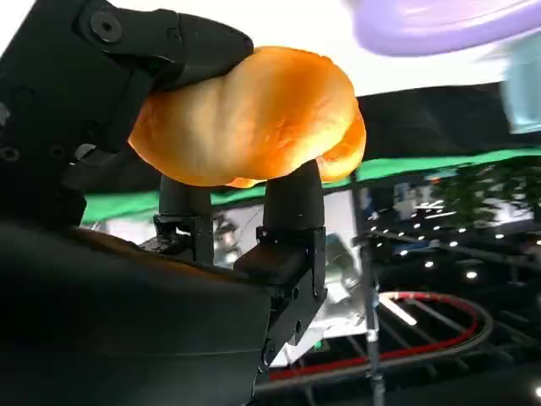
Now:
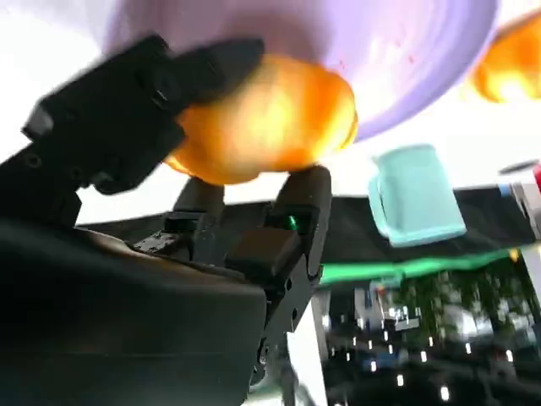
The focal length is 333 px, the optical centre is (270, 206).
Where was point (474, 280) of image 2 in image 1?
[520, 171]
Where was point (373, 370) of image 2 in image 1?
[403, 255]
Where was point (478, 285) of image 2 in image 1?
[524, 176]
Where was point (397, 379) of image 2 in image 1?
[427, 262]
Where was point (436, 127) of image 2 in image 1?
out of view
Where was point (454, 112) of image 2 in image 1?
out of view
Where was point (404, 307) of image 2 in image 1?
[441, 199]
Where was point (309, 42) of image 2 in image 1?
out of view
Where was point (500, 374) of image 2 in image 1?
[529, 258]
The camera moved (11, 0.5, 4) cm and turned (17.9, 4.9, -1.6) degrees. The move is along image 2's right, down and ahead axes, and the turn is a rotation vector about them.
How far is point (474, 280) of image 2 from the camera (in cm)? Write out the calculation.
Same point in image 1: (520, 171)
Lens distortion: small
Without the rotation = (520, 171) rotated by (-17.9, -4.9, 1.6) degrees = (482, 282)
Parallax in x = 482 - 474 = 8 px, too small to triangulate
Depth: about 367.3 cm
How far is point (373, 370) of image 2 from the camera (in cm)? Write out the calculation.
Same point in image 1: (403, 255)
Lens distortion: small
Without the rotation = (403, 255) rotated by (-17.9, -4.9, 1.6) degrees = (380, 371)
Parallax in x = 380 - 373 = 7 px, too small to triangulate
Depth: about 420.5 cm
